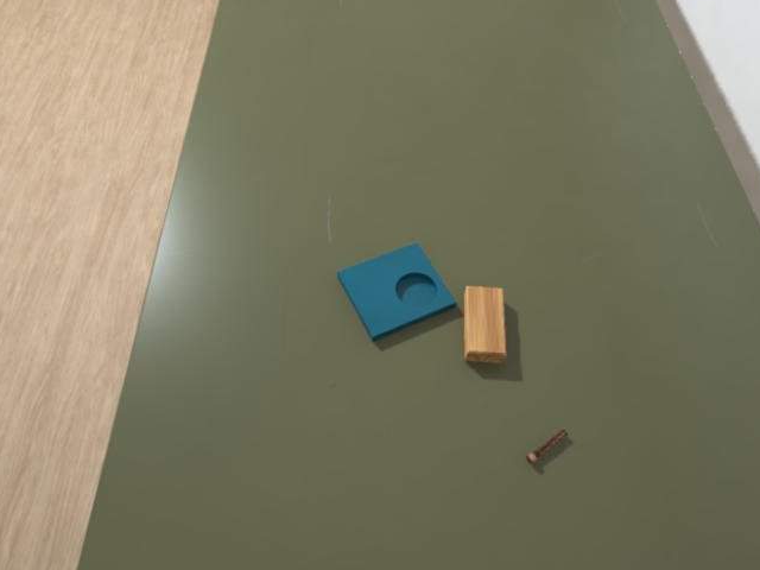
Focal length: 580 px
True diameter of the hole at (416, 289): 0.034 meters
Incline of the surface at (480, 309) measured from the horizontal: 0°
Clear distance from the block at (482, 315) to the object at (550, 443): 0.065 meters
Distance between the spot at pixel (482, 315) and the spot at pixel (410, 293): 0.063 meters
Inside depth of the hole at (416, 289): 0.007 meters
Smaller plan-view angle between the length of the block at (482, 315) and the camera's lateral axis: 86°
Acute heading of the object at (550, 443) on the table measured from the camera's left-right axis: 35°
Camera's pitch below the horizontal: 56°
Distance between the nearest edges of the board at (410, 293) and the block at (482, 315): 0.007 meters
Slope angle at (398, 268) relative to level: 1°
